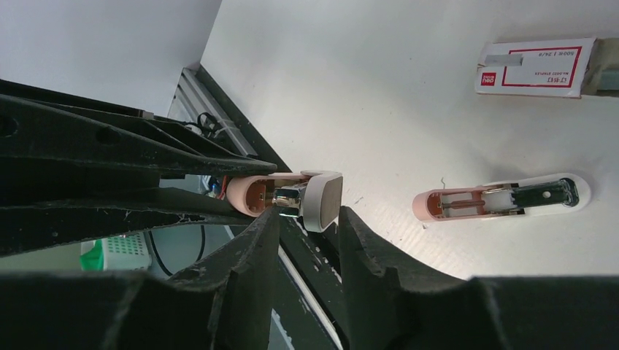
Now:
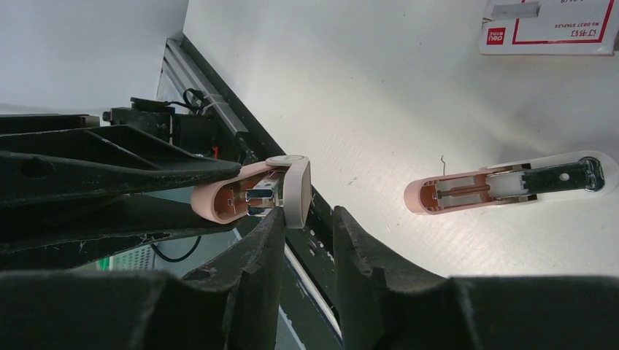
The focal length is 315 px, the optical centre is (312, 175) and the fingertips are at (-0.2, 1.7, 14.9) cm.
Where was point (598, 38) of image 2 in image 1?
[568, 84]
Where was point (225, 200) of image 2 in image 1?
[257, 194]
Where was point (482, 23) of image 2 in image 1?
[477, 68]
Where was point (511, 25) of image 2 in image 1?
[500, 70]
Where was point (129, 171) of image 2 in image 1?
[182, 153]
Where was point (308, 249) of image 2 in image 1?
[312, 265]
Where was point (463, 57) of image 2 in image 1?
[461, 95]
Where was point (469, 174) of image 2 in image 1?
[468, 190]
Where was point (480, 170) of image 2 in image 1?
[477, 187]
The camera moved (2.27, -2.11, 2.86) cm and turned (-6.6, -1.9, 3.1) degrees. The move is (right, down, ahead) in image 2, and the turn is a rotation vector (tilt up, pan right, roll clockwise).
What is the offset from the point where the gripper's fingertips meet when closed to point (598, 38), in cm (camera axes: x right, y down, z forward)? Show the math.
In image 1: (568, 84)
Lens distortion: small
Without the rotation = (568, 84) rotated by (6.6, 1.9, -3.1) degrees = (591, 24)
Parallax in y = 24 - 38 = -14 px
Pixels from centre = 24 - 175 = -151 px
Depth = (focal length * move down - pixels from centre * move ahead) / parallax = (315 * (-2.11) - (-151) * 2.86) / (-14) = (-664.65 - (-431.86)) / (-14) = -232.79 / (-14) = 16.6 cm
Right of the camera ~ 15.3 cm
Down from the camera ~ -7.3 cm
From the fingertips = (right, down, depth) - fingertips = (15.3, -7.3, 16.6) - (-0.2, 1.7, 14.9) = (15.5, -9.0, 1.7) cm
Is that point where the fingertips would close? no
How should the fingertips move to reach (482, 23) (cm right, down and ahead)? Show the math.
In image 1: (477, 68)
Lens distortion: small
Without the rotation = (477, 68) rotated by (6.6, 1.9, -3.1) degrees = (492, 13)
Parallax in x = 492 - 482 = 10 px
Pixels from centre = 492 - 312 = 180 px
Depth = (focal length * move right - pixels from centre * move ahead) / parallax = (315 * 2.27 - 180 * 2.86) / 10 = (715.05 - 514.8) / 10 = 200.25 / 10 = 20.0 cm
Right of the camera ~ 11.0 cm
Down from the camera ~ -9.8 cm
From the fingertips = (right, down, depth) - fingertips = (11.0, -9.8, 20.0) - (-0.2, 1.7, 14.9) = (11.2, -11.5, 5.1) cm
Is that point where the fingertips would close? no
